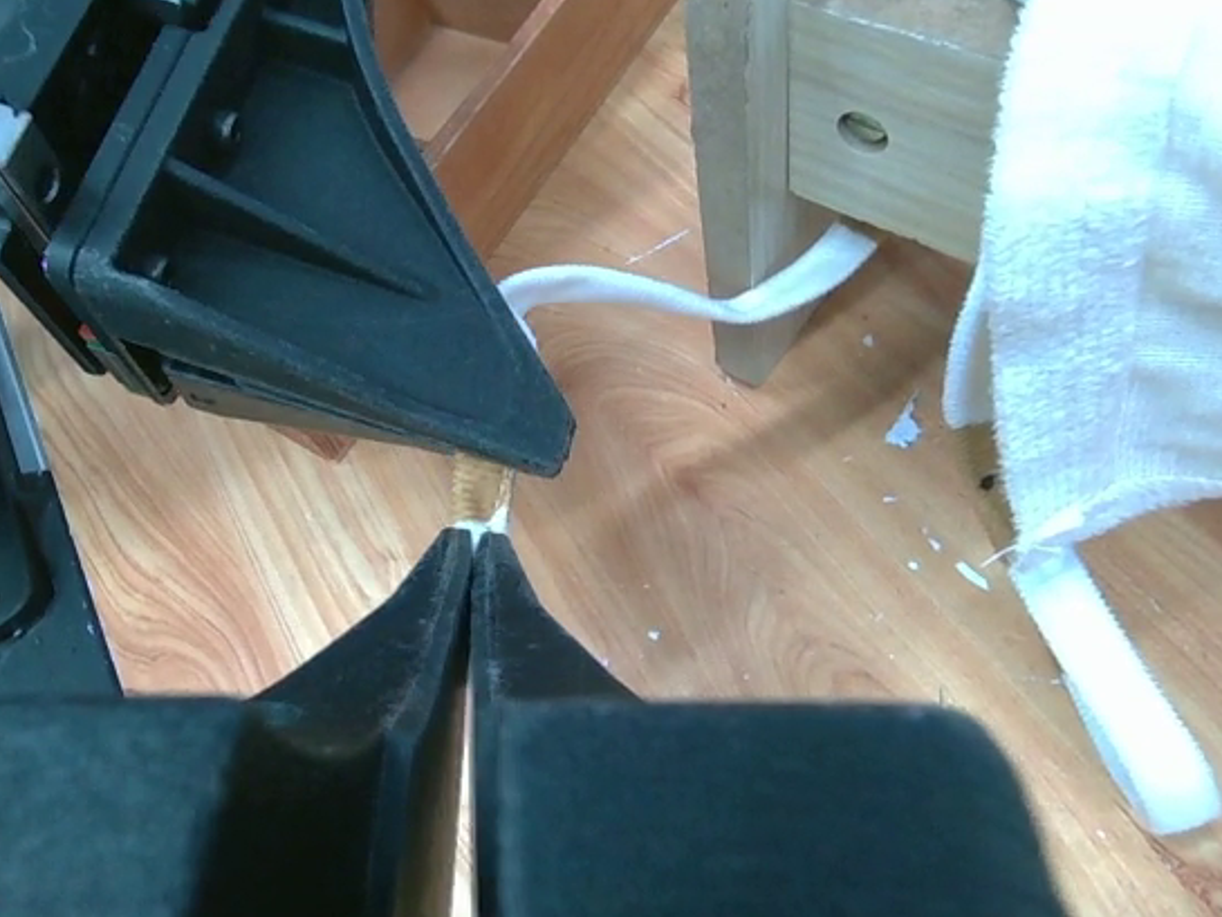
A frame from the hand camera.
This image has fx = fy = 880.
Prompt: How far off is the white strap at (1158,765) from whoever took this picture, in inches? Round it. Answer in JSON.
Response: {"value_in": 6}

